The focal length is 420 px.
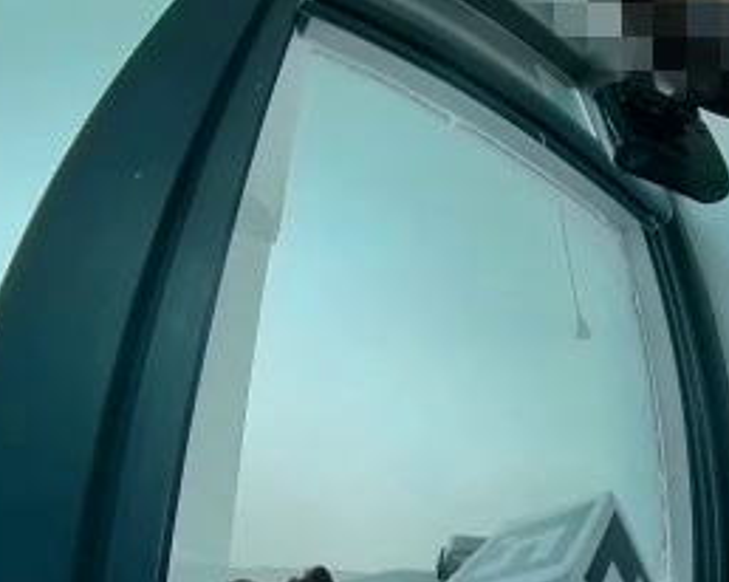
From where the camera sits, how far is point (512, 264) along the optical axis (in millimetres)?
648

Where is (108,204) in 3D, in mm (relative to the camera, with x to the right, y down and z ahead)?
(-164, -65, 266)

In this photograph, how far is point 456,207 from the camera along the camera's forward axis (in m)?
0.646

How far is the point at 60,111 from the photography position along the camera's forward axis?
0.359 m

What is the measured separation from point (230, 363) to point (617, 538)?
325 millimetres

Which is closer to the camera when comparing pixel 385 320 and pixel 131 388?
pixel 131 388

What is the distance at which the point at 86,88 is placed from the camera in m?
0.382

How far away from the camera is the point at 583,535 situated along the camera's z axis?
0.117 metres

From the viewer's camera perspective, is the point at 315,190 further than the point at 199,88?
Yes

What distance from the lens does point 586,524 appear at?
0.406ft

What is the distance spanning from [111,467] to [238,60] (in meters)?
0.396

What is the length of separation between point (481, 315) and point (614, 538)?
44.2cm

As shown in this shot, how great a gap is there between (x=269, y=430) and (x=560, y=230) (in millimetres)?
653

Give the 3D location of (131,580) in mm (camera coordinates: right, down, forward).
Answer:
(-133, 154, 180)

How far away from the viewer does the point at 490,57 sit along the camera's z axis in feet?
2.271

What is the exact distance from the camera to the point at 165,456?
228 mm

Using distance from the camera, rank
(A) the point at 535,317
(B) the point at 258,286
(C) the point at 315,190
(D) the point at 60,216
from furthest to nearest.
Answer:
1. (A) the point at 535,317
2. (C) the point at 315,190
3. (B) the point at 258,286
4. (D) the point at 60,216

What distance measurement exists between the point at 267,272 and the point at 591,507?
1.202ft

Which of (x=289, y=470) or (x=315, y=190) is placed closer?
(x=289, y=470)

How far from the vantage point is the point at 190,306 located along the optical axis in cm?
28.8

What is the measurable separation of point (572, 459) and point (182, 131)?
57.3cm

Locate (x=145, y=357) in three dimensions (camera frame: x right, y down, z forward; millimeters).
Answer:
(-140, 36, 254)

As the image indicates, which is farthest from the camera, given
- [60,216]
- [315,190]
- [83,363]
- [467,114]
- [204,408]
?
[467,114]
